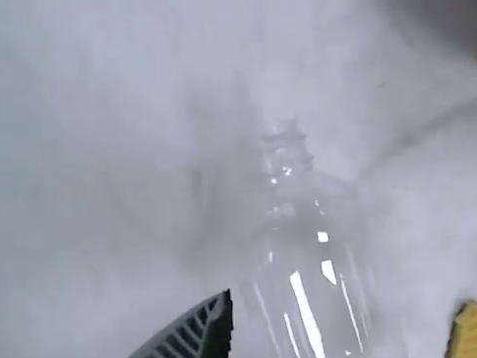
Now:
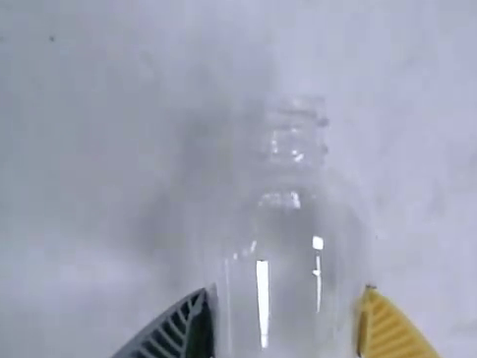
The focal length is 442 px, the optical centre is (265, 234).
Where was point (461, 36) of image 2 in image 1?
out of view
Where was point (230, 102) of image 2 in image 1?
[31, 58]
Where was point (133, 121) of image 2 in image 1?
out of view
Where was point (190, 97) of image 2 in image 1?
out of view
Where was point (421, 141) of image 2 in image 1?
[206, 33]
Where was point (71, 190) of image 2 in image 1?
out of view
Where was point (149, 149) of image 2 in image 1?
out of view
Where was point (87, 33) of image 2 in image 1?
out of view
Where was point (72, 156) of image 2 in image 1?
out of view
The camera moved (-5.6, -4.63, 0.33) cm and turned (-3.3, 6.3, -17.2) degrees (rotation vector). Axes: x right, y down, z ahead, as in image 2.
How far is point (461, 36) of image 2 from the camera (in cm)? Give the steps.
Match in image 1: out of view, so can't triangulate
Estimated depth ≈ 11.7 cm
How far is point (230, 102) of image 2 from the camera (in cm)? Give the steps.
Match in image 1: (31, 58)
Lens distortion: small
With the camera's turn undone = (31, 58) rotated by (3.3, -6.3, 17.2) degrees = (31, -59)
Disparity in x = 31 − 230 = -199 px
Pixels from centre = 31 − 265 = -234 px
Depth = (focal length × move right − pixels from centre × move ahead) / disparity = (442 × (-5.6) − (-234) × 0.33) / (-199) = (-2475.2 − (-77.22)) / (-199) = -2397.98 / (-199) = 12.1 cm
